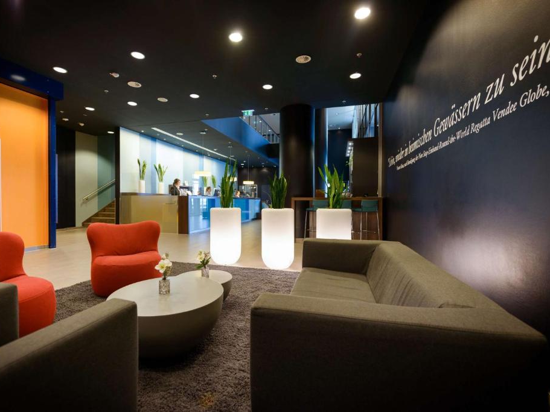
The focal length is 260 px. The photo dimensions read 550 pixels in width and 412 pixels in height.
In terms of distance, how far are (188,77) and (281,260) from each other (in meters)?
3.89

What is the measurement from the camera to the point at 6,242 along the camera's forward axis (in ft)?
6.68

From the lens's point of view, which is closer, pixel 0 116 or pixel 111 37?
pixel 111 37

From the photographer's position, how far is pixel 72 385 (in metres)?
0.72

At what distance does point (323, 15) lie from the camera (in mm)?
3381

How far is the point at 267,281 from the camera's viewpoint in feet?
10.5

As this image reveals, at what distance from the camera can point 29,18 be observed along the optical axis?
3250 mm

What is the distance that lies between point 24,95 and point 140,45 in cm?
293

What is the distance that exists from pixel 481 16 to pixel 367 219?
4.38 m

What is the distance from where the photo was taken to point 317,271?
2.37 meters

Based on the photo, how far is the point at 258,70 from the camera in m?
4.70

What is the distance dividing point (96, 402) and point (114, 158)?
1032cm

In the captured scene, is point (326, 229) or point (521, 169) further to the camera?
point (326, 229)

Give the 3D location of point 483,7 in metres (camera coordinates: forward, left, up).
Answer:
(2.06, -1.58, 1.50)

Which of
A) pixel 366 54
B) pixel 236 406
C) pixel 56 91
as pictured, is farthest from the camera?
pixel 56 91

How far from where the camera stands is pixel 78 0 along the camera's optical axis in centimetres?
296

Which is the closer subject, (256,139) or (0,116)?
(0,116)

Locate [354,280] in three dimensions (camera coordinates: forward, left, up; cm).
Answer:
(219, -65, -61)

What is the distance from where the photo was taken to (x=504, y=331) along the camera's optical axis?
77 cm

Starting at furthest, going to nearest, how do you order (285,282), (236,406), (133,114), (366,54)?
(133,114), (366,54), (285,282), (236,406)

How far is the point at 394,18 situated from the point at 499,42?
2047 mm

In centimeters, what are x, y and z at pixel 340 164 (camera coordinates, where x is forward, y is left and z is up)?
(1410, -347, 222)

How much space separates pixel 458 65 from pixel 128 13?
376 centimetres
